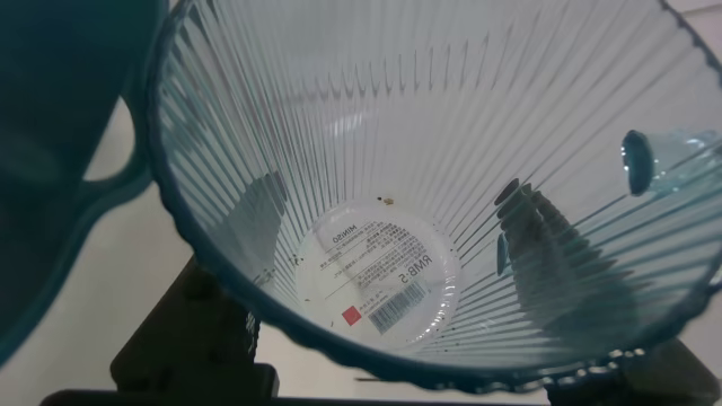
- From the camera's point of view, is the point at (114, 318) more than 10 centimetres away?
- yes
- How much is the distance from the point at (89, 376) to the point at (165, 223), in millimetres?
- 97 millimetres
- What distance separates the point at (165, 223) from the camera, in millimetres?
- 247 millimetres, roughly.
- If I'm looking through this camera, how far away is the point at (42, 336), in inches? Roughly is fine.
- I'd estimate 7 inches.
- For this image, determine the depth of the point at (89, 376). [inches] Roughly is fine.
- About 7 inches from the camera.
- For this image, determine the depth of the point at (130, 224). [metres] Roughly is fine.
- Around 0.22 metres.
